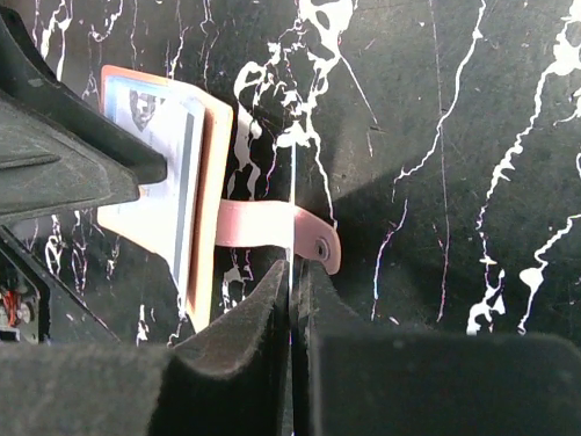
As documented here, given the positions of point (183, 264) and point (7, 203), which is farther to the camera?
point (183, 264)

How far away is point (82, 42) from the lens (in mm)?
310

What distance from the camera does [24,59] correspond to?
0.233 m

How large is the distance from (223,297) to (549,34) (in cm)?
19.3

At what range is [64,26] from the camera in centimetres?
32.3

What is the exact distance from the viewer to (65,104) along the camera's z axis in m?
0.233

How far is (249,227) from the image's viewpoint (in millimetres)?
214

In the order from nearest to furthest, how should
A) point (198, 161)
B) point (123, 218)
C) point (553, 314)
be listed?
1. point (553, 314)
2. point (198, 161)
3. point (123, 218)

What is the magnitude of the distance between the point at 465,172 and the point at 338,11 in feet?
0.268

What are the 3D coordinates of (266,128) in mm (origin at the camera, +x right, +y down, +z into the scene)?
(-11, -42, 213)

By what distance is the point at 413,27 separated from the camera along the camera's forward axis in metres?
0.159

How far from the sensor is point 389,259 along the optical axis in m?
0.180

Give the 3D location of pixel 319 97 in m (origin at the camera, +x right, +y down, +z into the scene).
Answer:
(0.012, -0.050, 0.191)

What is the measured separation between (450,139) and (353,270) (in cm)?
6.8

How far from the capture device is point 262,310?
0.101 meters

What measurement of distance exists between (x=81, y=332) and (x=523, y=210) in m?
0.362

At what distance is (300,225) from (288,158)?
34 millimetres

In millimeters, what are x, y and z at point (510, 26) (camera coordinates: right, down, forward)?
(69, -61, 138)

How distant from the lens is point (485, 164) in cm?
15.0

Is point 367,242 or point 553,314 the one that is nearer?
point 553,314

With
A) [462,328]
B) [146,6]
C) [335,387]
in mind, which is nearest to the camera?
[335,387]

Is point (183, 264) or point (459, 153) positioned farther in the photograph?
point (183, 264)

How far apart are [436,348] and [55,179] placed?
0.656 ft
